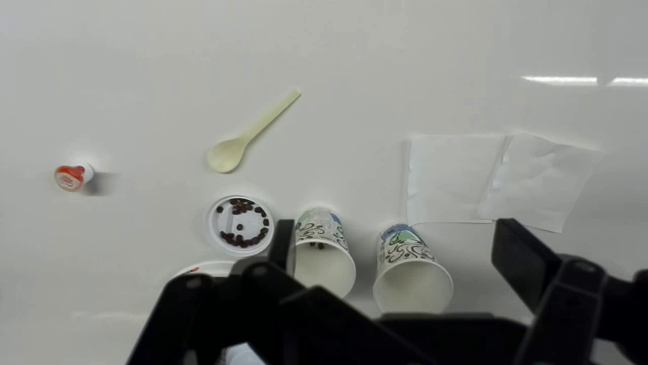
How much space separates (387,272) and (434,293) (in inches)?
2.31

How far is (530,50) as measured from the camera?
1.375 feet

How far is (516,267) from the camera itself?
5.53 inches

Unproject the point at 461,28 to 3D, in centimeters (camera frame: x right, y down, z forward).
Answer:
(15.0, -17.3, 41.2)

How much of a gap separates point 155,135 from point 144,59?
90 millimetres

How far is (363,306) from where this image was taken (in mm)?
562

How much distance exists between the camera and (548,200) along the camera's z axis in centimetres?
49.0

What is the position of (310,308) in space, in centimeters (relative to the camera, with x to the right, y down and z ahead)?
(-0.4, 3.0, 8.9)

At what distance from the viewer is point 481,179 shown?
479 millimetres

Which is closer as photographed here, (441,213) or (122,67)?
(122,67)

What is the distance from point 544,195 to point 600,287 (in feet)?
1.438

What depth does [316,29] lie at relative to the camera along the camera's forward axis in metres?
0.416

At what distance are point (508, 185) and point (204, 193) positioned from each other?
398 millimetres

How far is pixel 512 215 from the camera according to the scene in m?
0.498

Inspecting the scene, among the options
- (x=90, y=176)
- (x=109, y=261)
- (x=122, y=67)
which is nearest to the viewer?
(x=122, y=67)

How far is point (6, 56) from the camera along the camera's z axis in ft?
1.428

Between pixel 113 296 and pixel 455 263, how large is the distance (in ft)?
1.676

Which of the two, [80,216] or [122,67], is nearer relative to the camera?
[122,67]

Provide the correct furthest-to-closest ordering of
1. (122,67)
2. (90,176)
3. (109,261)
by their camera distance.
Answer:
1. (109,261)
2. (90,176)
3. (122,67)

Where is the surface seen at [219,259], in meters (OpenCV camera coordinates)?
(-0.153, 0.107, 0.533)

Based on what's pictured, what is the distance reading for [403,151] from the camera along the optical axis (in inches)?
18.38

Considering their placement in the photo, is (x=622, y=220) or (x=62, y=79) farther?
(x=622, y=220)

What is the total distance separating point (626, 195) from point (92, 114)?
0.688 metres
